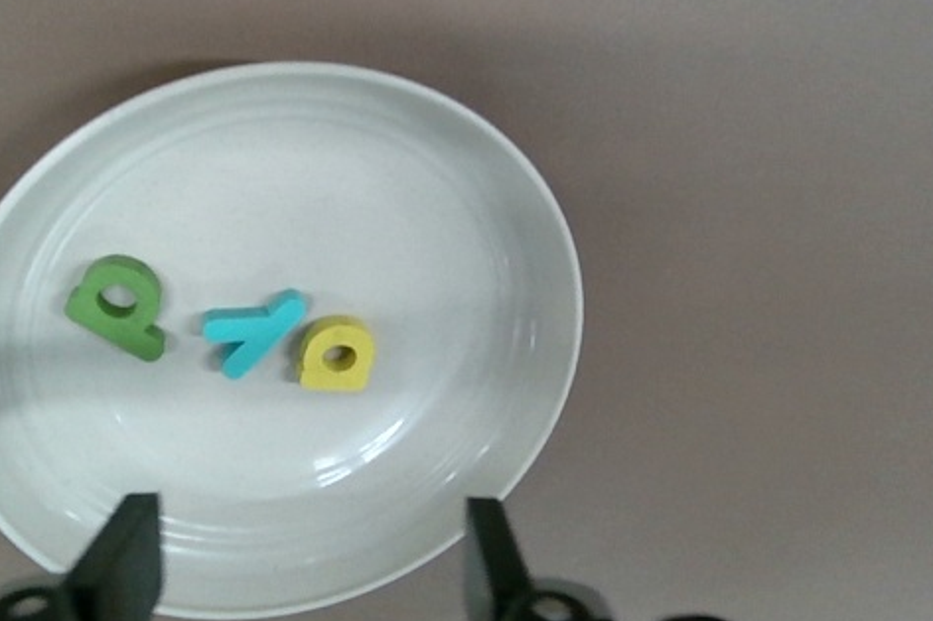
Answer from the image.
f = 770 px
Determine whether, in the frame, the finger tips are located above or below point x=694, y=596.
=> above
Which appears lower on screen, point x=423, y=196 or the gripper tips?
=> the gripper tips
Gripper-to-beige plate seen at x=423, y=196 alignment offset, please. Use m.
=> 0.03 m right / 0.07 m up
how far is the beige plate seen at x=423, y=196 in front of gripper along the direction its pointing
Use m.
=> 0.09 m
